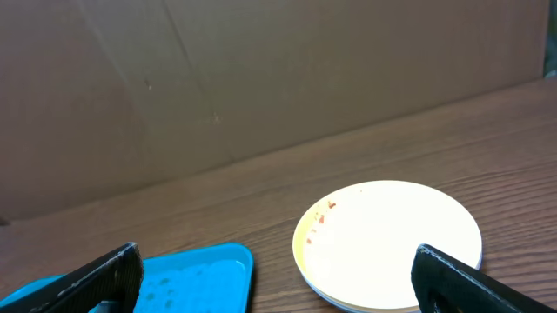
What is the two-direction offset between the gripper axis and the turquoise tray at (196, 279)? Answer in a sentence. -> Shift 102 millimetres to the left and 221 millimetres down.
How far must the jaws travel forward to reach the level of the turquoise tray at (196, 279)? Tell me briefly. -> Approximately 187 millimetres.
